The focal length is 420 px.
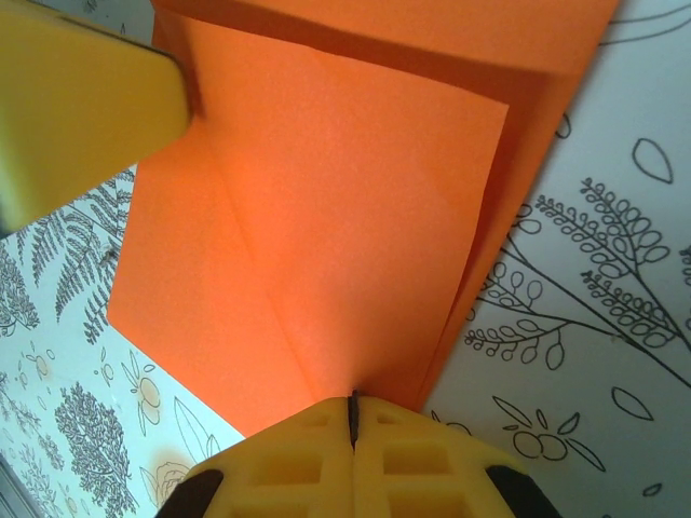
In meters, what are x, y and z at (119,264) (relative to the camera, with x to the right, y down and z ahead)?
(-0.071, 0.002, 0.130)

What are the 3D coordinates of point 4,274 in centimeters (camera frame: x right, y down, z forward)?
(-15.2, 0.7, 18.4)

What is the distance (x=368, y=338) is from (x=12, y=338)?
0.647 ft

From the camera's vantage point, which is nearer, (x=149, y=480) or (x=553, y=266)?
(x=553, y=266)

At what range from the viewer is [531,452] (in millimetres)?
75

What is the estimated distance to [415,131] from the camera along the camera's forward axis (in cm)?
7.0

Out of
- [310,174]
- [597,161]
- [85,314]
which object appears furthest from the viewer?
[85,314]

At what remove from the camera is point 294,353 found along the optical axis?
0.099m

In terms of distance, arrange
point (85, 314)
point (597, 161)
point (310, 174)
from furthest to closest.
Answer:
1. point (85, 314)
2. point (310, 174)
3. point (597, 161)

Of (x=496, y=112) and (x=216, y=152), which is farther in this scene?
(x=216, y=152)

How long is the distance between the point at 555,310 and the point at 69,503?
0.791 feet

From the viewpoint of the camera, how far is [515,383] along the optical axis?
0.243 ft

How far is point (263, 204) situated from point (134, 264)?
59 millimetres

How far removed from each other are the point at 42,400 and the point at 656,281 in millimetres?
236

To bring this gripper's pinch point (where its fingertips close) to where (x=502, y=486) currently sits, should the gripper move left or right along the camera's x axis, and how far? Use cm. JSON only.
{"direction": "right", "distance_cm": 2.0}

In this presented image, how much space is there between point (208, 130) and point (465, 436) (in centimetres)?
8.0

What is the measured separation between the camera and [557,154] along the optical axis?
63 millimetres

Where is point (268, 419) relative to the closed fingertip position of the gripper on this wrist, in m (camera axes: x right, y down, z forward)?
(-0.022, 0.006, 0.017)

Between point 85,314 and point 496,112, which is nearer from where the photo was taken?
point 496,112

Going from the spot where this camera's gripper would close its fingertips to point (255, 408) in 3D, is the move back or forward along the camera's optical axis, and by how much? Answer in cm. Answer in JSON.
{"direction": "forward", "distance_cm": 1.8}

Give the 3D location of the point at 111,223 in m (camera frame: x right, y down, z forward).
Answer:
(-0.074, -0.011, 0.131)

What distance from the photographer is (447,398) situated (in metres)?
0.082

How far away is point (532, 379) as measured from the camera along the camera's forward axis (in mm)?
72

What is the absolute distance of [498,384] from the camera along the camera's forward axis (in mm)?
76

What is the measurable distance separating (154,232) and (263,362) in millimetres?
47

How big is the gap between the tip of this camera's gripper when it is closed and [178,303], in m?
0.059

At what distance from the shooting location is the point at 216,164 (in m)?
0.096
